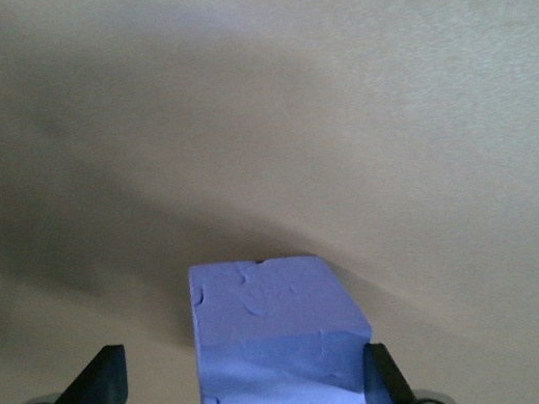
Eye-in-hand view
the blue block @ [281, 332] sideways distance from gripper: Right: 0.6 inches
wrist frame vert delta from the gripper's centerline to the blue block @ [281, 332]: Up: 0.7 inches
